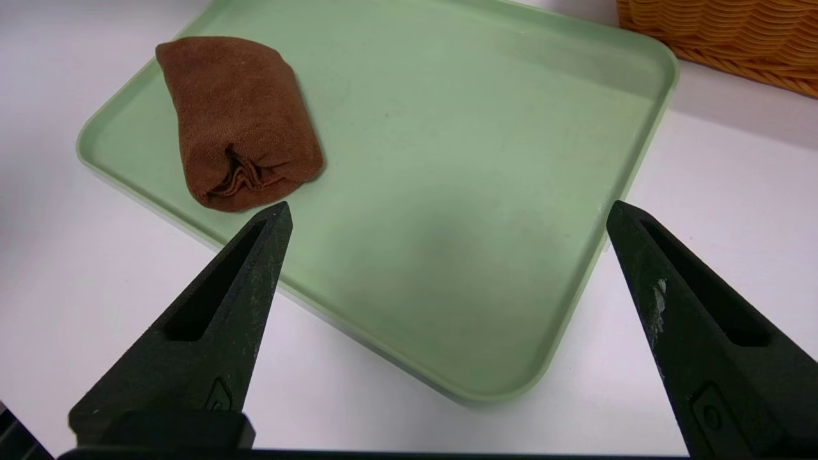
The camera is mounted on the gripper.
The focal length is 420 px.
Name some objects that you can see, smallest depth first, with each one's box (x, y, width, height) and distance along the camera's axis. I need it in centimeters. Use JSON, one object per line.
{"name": "brown towel", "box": [156, 37, 167, 174], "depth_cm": 23.7}
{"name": "brown wicker basket", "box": [617, 0, 201, 97], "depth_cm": 24.0}
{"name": "green tray", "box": [77, 0, 601, 401], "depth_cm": 27.4}

